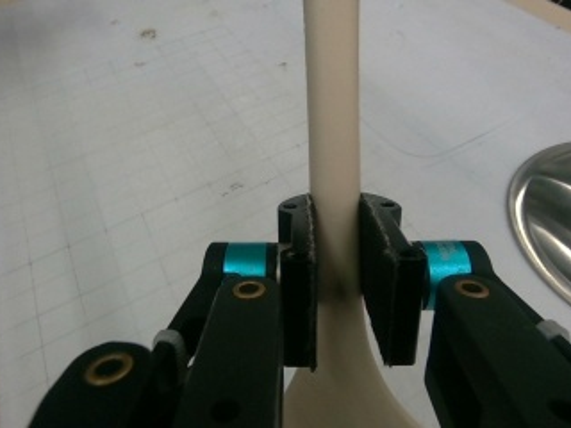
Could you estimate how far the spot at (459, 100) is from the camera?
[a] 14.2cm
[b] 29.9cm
b
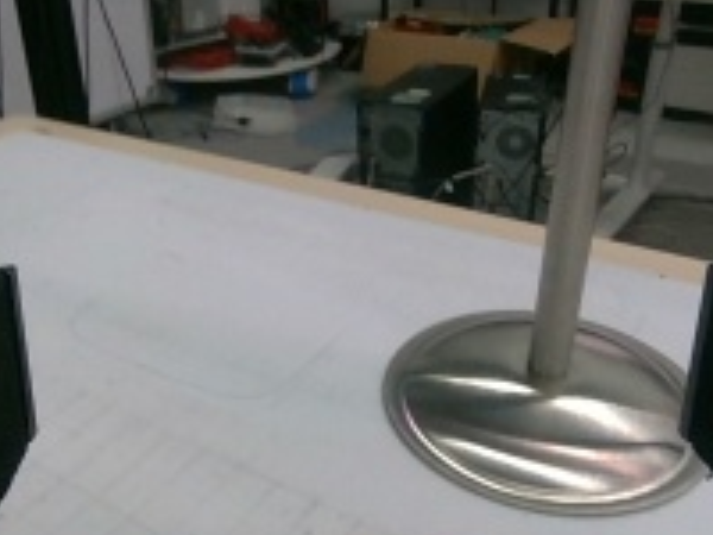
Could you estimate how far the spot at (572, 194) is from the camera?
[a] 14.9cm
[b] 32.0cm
b
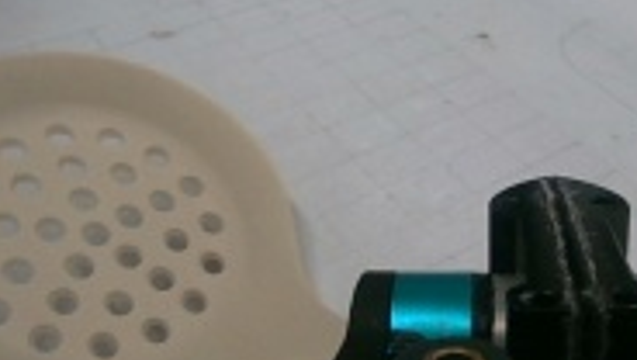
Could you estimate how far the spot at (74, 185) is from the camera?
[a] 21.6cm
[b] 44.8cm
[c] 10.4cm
a
